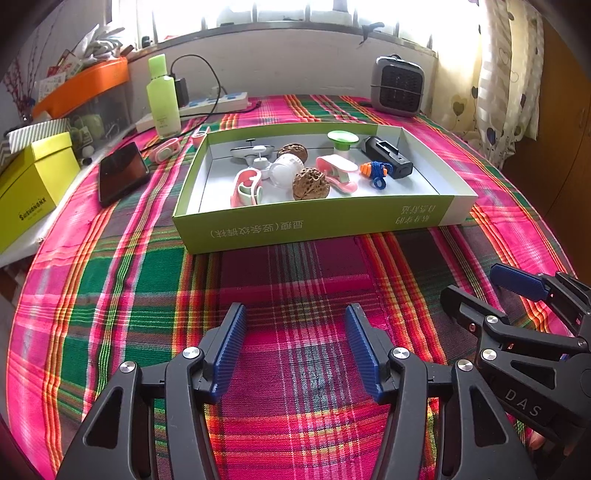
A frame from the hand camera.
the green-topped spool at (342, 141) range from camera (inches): 7.9
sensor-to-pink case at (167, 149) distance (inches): 9.5
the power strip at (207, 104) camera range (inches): 14.1
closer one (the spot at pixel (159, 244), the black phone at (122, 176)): spot at pixel (159, 244)
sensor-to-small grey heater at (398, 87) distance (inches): 13.4
